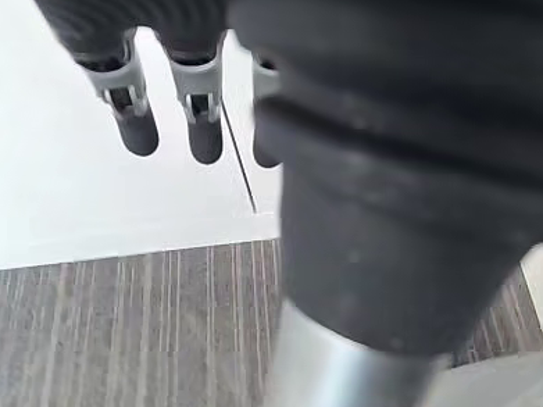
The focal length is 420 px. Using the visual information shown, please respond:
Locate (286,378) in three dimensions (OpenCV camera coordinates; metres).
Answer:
(0.003, 0.029, 0.070)

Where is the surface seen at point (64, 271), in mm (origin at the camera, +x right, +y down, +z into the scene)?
(-352, 115, 705)

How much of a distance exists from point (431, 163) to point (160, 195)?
56.1 cm

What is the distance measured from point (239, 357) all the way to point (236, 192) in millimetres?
249

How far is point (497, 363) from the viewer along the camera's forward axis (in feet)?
0.493

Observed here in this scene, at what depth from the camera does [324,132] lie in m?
0.052

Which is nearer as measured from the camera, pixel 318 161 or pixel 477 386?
pixel 318 161

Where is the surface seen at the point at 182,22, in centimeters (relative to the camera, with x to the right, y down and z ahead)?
(-2.0, -4.1, 9.5)

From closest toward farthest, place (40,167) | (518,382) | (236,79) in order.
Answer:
(518,382), (236,79), (40,167)

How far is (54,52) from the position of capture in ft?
1.198

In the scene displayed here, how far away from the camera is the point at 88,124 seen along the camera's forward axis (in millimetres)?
453

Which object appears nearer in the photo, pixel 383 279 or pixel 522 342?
pixel 383 279

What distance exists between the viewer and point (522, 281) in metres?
0.667

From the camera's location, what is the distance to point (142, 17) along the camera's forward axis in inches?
3.63

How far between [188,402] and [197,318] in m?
0.119

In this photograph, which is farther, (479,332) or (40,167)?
(479,332)

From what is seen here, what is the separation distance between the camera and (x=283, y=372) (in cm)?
7.1

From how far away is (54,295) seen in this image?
0.689 meters

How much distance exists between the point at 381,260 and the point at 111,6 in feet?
0.251

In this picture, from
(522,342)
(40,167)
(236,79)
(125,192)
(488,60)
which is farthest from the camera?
(522,342)

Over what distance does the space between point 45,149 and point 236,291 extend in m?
0.344

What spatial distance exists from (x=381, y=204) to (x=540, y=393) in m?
0.116

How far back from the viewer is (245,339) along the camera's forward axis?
0.636m
